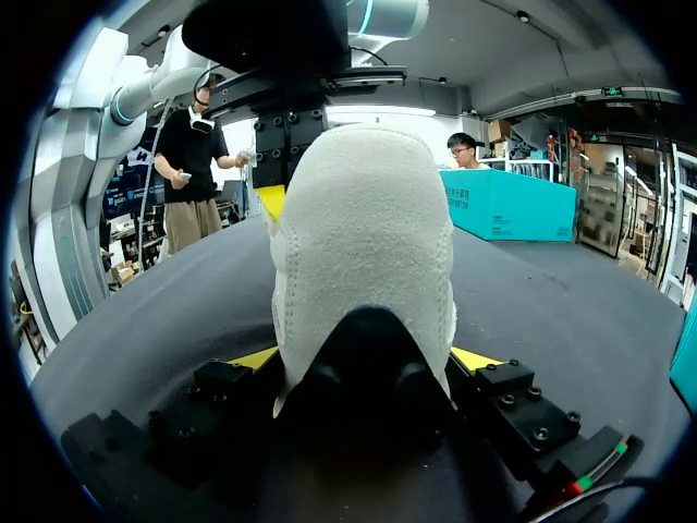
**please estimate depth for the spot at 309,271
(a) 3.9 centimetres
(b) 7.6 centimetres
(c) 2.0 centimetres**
(b)

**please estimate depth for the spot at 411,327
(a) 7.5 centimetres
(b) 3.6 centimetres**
(a)

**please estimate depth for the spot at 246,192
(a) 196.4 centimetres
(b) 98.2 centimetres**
(a)

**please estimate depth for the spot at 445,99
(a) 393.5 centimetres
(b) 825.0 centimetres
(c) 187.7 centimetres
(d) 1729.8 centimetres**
(a)

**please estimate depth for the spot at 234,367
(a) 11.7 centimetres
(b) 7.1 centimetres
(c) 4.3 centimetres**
(b)

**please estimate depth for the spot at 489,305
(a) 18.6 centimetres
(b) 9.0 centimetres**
(a)

